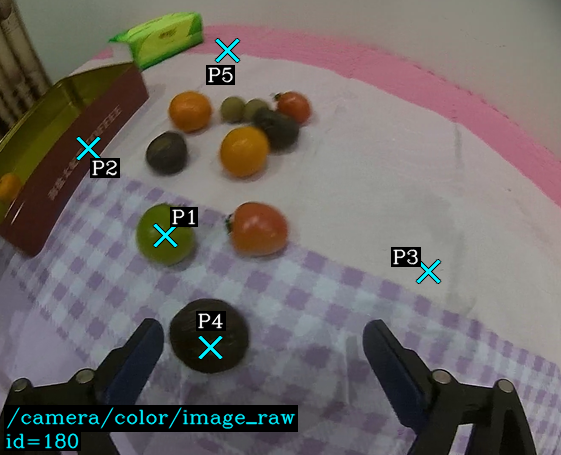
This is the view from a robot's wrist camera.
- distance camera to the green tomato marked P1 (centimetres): 14.0
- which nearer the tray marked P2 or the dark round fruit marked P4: dark round fruit
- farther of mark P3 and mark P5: mark P5
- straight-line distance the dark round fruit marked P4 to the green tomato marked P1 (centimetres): 6.8
